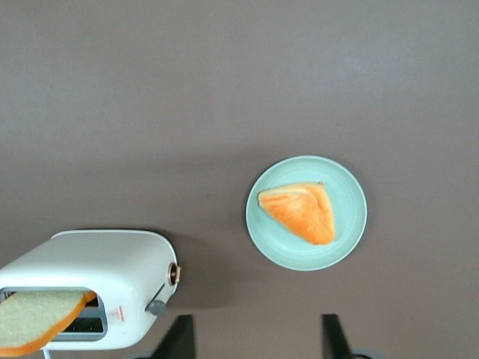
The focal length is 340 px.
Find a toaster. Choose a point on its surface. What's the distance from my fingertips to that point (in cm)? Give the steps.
Where the fingertips would meet: at (260, 320), depth: about 15.5 cm
Toaster: at (130, 266), depth: about 48.2 cm
Ahead = object depth - fingertip depth = 48.2 - 15.5 = 32.7 cm
Right of the fingertips: about -20.6 cm
Down from the fingertips: about 3.6 cm
Distance = sqrt(ahead^2 + right^2 + down^2) = sqrt(32.7^2 + (-20.6)^2 + 3.6^2) = 38.8 cm
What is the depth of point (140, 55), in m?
0.518
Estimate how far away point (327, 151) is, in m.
0.554
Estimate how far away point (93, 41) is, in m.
0.514
